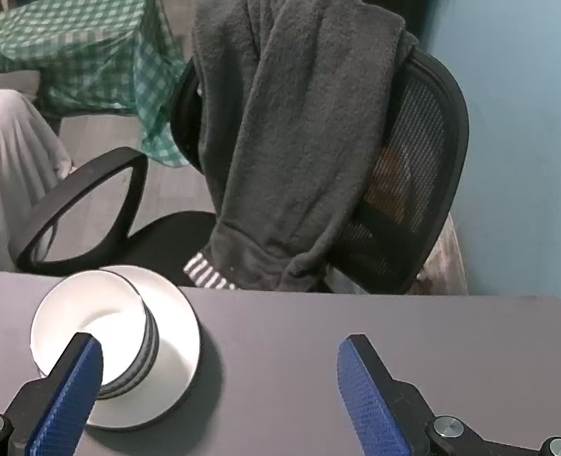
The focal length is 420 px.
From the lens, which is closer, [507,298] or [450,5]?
[507,298]

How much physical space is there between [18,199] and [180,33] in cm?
123.9

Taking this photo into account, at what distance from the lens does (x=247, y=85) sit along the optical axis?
1.789ft

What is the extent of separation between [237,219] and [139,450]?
412mm

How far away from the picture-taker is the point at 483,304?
477 millimetres

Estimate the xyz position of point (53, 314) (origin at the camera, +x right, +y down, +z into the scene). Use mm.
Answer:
(-201, 78, 337)

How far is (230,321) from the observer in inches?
17.61

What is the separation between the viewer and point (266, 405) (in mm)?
402

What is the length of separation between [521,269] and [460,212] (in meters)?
0.272

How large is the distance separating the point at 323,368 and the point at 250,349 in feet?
0.263

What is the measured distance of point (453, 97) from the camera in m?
0.416

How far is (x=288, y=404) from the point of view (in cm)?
40.4

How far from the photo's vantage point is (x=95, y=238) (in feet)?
4.110

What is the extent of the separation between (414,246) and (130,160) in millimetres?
456

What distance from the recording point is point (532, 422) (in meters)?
0.398

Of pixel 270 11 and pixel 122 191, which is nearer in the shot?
pixel 270 11

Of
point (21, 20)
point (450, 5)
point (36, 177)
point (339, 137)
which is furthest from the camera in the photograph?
point (21, 20)

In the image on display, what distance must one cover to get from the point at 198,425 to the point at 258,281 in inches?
12.93

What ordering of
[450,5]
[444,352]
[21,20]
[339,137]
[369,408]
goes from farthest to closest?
[21,20] → [450,5] → [339,137] → [444,352] → [369,408]

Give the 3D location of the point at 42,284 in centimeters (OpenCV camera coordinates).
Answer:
(-28.4, 6.8, 44.9)

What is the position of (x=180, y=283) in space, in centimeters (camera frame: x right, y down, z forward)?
(-16.6, 9.3, 69.4)

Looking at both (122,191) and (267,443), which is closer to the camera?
(267,443)

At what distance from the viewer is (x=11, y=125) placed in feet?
3.300
